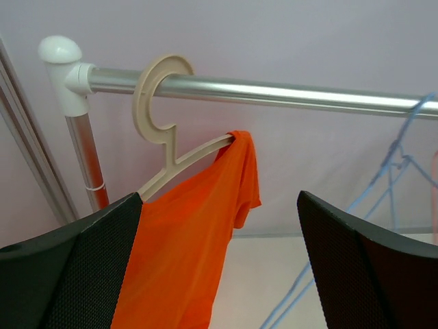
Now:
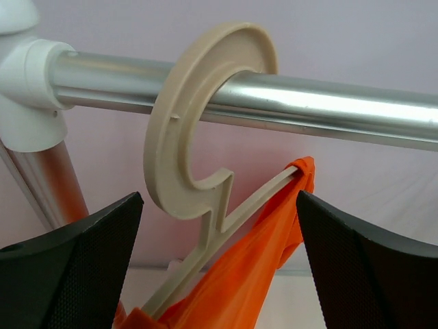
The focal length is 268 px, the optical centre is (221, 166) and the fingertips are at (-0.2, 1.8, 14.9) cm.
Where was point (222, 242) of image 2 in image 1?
[178, 172]
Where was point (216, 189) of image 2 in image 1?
[168, 133]
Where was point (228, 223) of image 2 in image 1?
[181, 161]
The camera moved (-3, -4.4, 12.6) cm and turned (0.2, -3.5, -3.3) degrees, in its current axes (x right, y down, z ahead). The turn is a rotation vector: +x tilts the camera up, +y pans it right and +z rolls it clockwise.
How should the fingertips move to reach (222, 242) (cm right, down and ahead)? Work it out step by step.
Match in image 1: (178, 172)
Lens distortion: small
Corrected for the turn = (178, 172) rotated by (-0.2, 3.5, 3.3) degrees = (194, 171)
Shift in y = 171 - 242 = -71 px
Pixels from centre = 171 - 166 = 5 px
Depth = (focal length * move down - pixels from centre * move ahead) / shift = (268 * (-4.4) - 5 * 12.6) / (-71) = (-1179.2 - 63) / (-71) = -1242.2 / (-71) = 17.5 cm
Right of the camera = (x - centre x) * depth / focal length = (222 - 221) * 17.5 / 268 = 0.1 cm
Down from the camera = (y - centre y) * depth / focal length = (242 - 166) * 17.5 / 268 = 5.0 cm
Offset = (right, down, depth) - fingertips = (0.1, 5.0, 17.5) - (-0.2, 1.8, 14.9) = (0.3, 3.2, 2.6) cm
Would closing now pinch that exact spot? no
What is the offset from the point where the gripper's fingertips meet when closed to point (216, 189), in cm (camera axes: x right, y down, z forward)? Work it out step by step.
Match in image 1: (168, 133)
Lens distortion: small
Corrected for the turn = (168, 133) rotated by (-0.2, 3.5, 3.3) degrees = (187, 132)
Shift in y = 132 - 189 = -57 px
Pixels from centre = 132 - 166 = -34 px
Depth = (focal length * move down - pixels from centre * move ahead) / shift = (268 * (-4.4) - (-34) * 12.6) / (-57) = (-1179.2 - (-428.4)) / (-57) = -750.8 / (-57) = 13.2 cm
Right of the camera = (x - centre x) * depth / focal length = (216 - 221) * 13.2 / 268 = -0.2 cm
Down from the camera = (y - centre y) * depth / focal length = (189 - 166) * 13.2 / 268 = 1.1 cm
Offset = (right, down, depth) - fingertips = (-0.2, 1.1, 13.2) - (-0.2, 1.8, 14.9) = (0.0, -0.7, -1.7) cm
Would closing now pinch that exact spot? maybe
